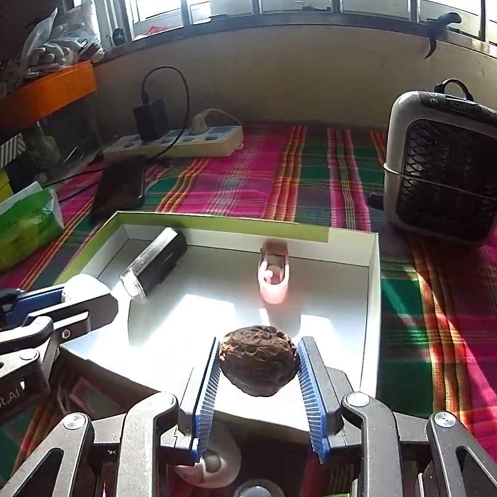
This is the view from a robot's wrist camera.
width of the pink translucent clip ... 2.3 centimetres.
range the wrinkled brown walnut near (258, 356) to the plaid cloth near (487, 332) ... 19.0 centimetres.
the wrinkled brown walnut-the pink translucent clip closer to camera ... The wrinkled brown walnut.
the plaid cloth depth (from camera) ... 17.1 centimetres.
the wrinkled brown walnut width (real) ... 2.8 centimetres.
